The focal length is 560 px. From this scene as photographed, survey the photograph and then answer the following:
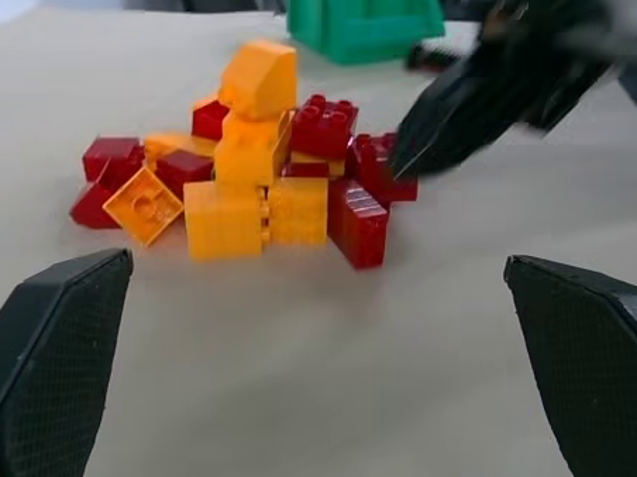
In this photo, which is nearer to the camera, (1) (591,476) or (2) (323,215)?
(1) (591,476)

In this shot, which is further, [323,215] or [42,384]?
[323,215]

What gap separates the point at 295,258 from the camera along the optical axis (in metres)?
0.274

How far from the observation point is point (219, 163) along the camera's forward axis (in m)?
0.266

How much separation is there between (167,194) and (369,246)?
107mm

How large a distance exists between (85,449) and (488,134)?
0.208 metres

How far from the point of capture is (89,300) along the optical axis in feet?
0.257

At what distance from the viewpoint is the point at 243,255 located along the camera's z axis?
274 mm

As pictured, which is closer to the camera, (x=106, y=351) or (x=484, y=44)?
(x=106, y=351)

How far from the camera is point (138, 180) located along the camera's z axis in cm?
27.3

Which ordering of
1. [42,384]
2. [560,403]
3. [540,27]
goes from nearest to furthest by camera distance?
[42,384], [560,403], [540,27]

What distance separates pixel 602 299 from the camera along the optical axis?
0.076 m

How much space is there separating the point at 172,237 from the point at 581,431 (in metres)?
0.240

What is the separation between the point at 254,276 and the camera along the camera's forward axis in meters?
0.258

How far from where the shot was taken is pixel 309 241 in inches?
11.29

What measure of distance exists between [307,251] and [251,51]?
105 mm

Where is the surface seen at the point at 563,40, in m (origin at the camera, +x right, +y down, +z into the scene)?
(0.094, -0.077, 0.219)

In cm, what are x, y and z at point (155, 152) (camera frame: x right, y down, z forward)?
(-9.3, -4.9, 31.2)

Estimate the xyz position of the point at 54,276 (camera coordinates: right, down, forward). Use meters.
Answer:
(-0.038, 0.005, 0.077)

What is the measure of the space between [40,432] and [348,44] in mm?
568

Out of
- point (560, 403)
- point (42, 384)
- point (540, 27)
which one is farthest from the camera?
point (540, 27)

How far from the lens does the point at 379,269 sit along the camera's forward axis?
265mm
